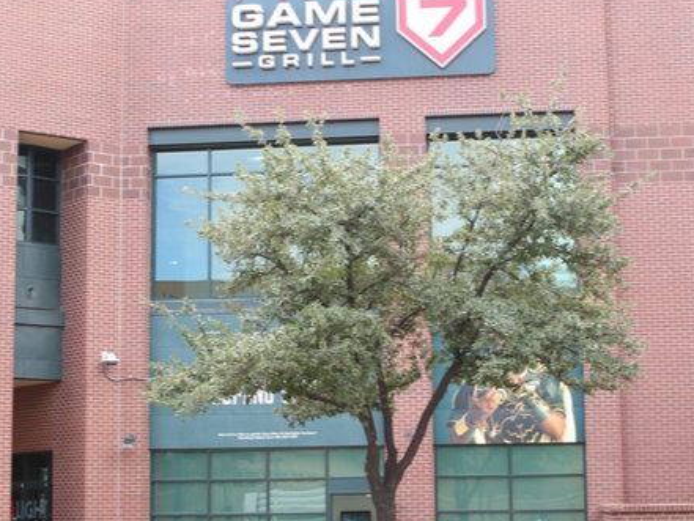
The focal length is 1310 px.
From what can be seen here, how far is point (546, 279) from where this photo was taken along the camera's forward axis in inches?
651

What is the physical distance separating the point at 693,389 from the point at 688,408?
0.36 meters

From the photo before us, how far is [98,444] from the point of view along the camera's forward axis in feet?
80.0

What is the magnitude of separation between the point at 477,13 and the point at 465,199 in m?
9.86

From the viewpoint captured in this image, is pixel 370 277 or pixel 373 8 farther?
pixel 373 8

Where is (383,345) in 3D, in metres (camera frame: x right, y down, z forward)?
(0.45, 1.05, 16.15)

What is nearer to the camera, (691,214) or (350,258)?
(350,258)

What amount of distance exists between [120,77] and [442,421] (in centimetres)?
914

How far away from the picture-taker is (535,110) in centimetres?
2499

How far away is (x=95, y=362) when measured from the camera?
2467 centimetres

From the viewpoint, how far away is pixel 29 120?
2449 centimetres

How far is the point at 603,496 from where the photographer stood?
23.8 m

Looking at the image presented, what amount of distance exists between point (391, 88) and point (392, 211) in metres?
9.81

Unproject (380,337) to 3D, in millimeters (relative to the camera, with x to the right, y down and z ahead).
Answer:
(396, 924, 15684)

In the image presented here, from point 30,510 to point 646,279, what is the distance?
12.8 m

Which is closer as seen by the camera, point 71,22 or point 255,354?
point 255,354

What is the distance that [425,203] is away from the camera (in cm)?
1632

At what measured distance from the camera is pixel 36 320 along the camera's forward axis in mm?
24797

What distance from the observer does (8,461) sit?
76.8 ft

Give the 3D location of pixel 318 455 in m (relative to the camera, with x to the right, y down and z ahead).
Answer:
(-0.54, 3.69, 24.76)

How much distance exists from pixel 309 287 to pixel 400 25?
1048 cm
